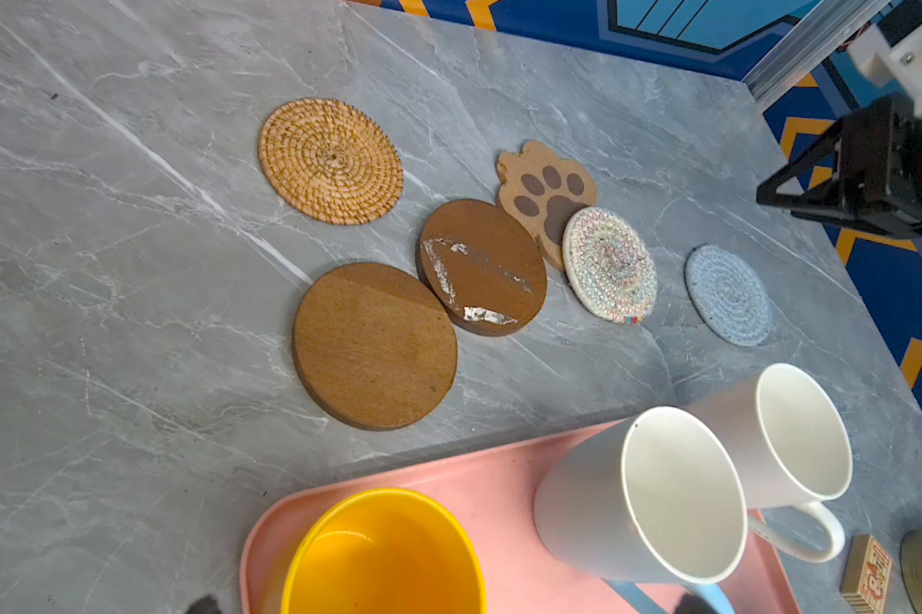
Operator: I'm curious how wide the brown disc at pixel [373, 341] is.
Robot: 10.9 cm
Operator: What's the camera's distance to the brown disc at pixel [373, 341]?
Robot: 33.5 cm
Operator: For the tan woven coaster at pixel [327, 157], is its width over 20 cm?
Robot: nope
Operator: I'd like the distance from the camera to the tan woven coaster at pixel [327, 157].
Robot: 38.5 cm
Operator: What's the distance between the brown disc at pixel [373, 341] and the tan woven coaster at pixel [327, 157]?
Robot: 14.4 cm
